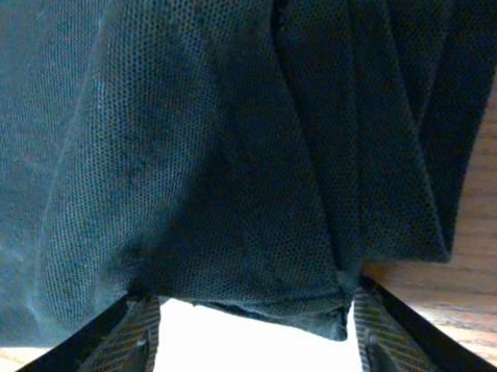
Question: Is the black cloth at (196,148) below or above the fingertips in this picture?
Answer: Above.

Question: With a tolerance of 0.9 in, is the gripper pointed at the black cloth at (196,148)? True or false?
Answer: False.

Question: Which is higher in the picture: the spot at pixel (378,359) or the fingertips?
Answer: The fingertips.

